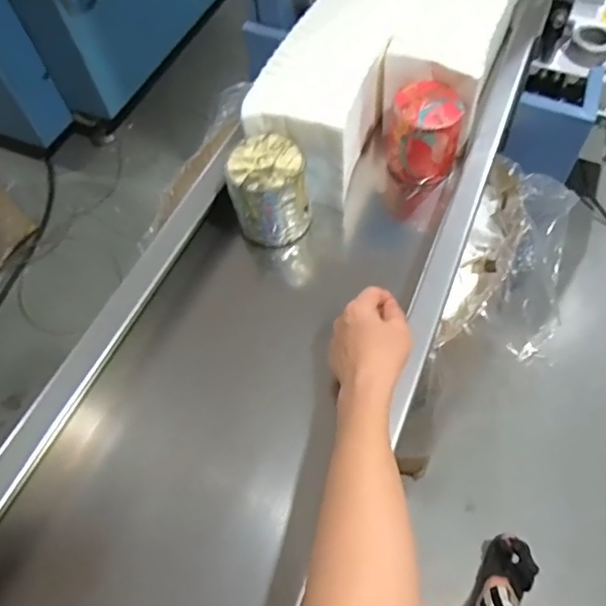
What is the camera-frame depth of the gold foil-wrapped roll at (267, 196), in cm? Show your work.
Opposite edges: (269, 132), (269, 247)
True size parallel to the image plane ≈ 12.9 cm
Apparent size = 247 - 132 = 115 px
Focal length ≈ 530 px
Distance from the camera = focal length × true size / apparent size = 530 × 12.9 / 115 = 59.5 cm
